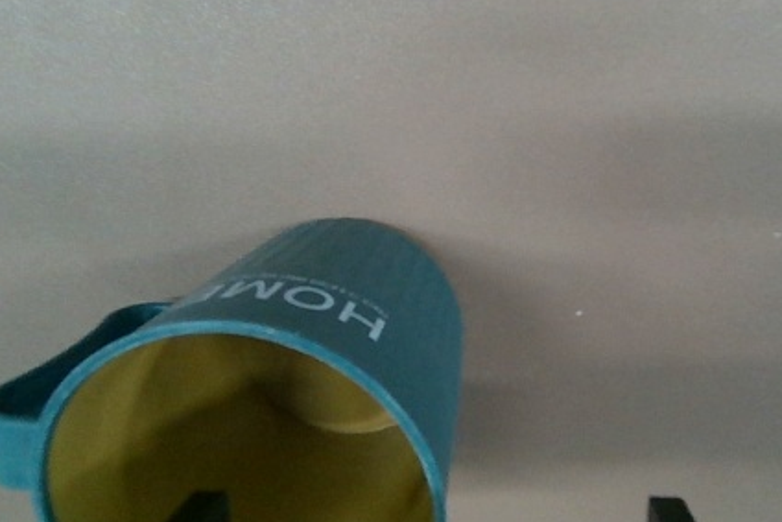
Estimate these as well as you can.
<question>Suppose the cup at pixel [292, 388] and the handle at pixel [10, 410] trade spots. Would the cup at pixel [292, 388] then be the one farther right in the image?</question>
<answer>no</answer>
<question>The handle at pixel [10, 410] would linger in the frame longest under a pan in which direction, right or left?</question>
<answer>left</answer>
<question>In the camera's view, would moving the gripper a little to the left bring it sideways nearer to the cup at pixel [292, 388]?</question>
<answer>yes</answer>
<question>Would an on-camera flash light the handle at pixel [10, 410] more strongly than the cup at pixel [292, 388]?</question>
<answer>yes</answer>
